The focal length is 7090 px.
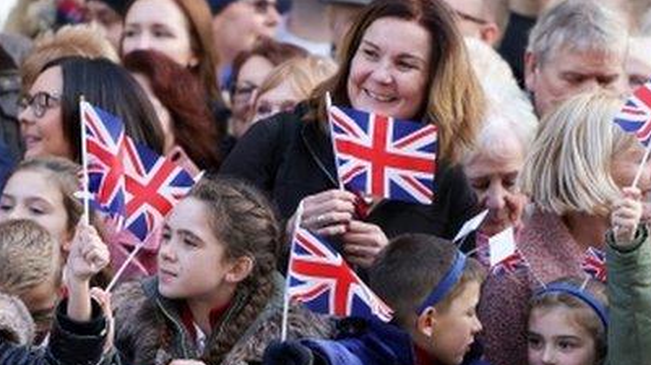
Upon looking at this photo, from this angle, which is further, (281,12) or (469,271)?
(281,12)

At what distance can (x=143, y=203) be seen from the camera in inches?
654

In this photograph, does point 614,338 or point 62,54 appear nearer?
point 614,338

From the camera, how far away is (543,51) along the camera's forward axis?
19513mm

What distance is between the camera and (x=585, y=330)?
1651cm

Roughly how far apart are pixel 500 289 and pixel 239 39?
263 inches

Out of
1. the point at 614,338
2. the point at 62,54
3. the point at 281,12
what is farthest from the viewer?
the point at 281,12

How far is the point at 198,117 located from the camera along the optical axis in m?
20.0

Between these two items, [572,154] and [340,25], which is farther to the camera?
[340,25]

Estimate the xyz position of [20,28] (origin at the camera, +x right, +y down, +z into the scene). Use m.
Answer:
(-1.13, -0.57, 26.12)

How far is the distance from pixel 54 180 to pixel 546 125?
1.28 meters

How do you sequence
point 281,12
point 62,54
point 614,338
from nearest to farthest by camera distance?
point 614,338 → point 62,54 → point 281,12

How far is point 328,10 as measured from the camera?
23.8 meters

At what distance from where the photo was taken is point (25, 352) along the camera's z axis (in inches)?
602

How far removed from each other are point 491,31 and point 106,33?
4.03 feet

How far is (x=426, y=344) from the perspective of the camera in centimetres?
1627

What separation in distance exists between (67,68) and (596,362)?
2.78 meters

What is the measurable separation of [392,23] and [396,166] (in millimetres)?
1232

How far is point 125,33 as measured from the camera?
21.4m

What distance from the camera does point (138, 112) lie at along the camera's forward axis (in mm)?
18811

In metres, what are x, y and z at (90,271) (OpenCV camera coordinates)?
(-0.49, 0.19, 14.85)

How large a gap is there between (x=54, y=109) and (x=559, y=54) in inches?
58.0

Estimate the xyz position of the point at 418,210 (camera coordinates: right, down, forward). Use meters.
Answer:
(0.23, 0.07, 17.64)
